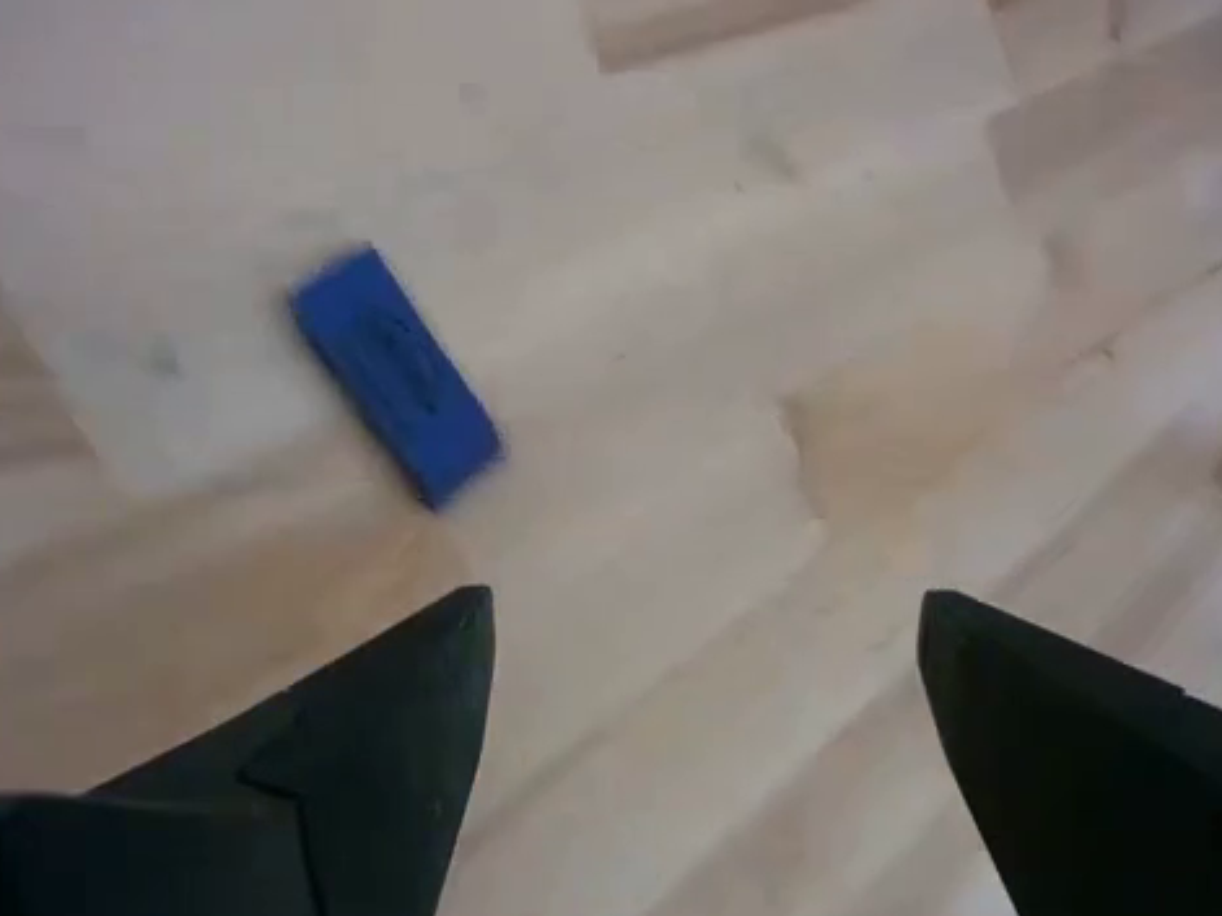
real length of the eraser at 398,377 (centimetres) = 5
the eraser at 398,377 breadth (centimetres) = 2
